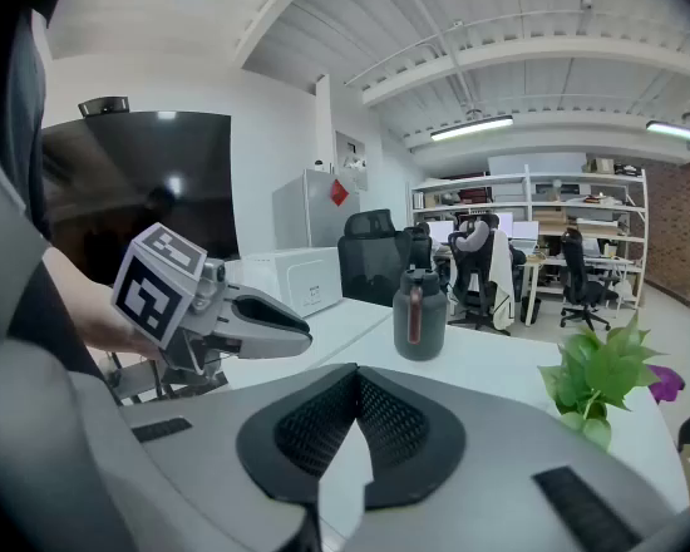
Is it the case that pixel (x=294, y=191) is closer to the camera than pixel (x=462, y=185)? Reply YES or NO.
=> YES.
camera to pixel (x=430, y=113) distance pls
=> 2.10 m.
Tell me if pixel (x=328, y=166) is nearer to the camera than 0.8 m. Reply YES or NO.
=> NO.
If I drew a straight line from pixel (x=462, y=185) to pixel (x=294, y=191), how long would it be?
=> 2.78 m.
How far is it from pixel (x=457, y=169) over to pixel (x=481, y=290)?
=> 3.48 m.
